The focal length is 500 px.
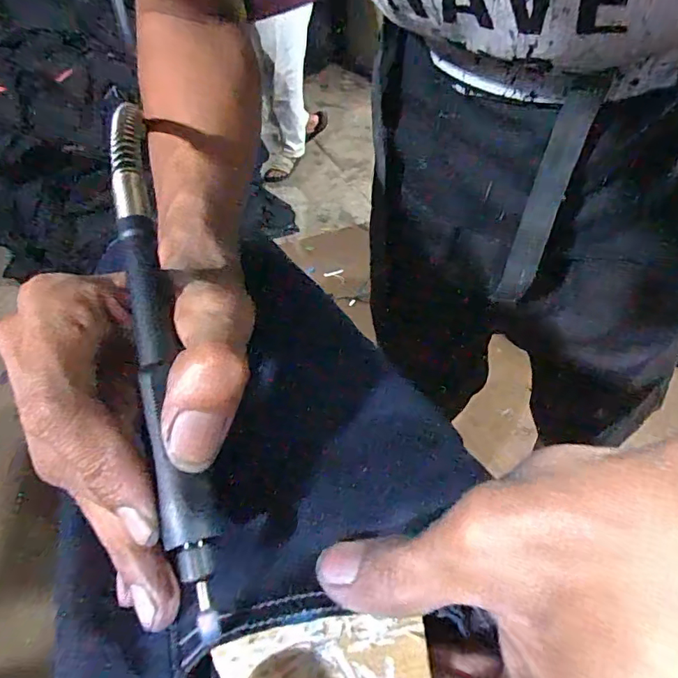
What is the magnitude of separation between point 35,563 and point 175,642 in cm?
137.2

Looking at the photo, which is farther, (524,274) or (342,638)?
(524,274)

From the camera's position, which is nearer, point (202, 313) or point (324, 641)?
point (324, 641)

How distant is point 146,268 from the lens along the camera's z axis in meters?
0.189

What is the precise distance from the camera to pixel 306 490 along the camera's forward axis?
19.7cm

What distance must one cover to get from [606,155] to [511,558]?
364 mm

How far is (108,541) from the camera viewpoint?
0.551 ft

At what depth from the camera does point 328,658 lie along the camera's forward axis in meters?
0.144

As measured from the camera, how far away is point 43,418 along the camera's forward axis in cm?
14.3

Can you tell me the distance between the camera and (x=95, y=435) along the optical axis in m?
0.148

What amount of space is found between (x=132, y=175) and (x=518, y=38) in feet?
0.680

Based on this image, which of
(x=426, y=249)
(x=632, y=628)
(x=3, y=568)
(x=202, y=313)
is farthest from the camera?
(x=3, y=568)

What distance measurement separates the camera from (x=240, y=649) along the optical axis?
150mm

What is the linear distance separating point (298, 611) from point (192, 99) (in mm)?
287

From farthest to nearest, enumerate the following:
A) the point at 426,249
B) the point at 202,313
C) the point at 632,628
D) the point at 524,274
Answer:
the point at 426,249, the point at 524,274, the point at 202,313, the point at 632,628

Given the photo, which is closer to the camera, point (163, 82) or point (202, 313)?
point (202, 313)

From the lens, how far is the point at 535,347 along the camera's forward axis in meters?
0.533

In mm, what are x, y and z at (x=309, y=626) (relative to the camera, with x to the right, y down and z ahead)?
(-9, 89, 154)

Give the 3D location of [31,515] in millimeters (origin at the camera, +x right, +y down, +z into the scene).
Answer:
(-818, 468, 1319)

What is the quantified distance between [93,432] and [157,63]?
283 mm

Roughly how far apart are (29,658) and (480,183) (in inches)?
54.38

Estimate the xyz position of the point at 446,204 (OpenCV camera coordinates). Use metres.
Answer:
(0.100, -0.126, 0.463)

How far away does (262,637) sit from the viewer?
5.99 inches
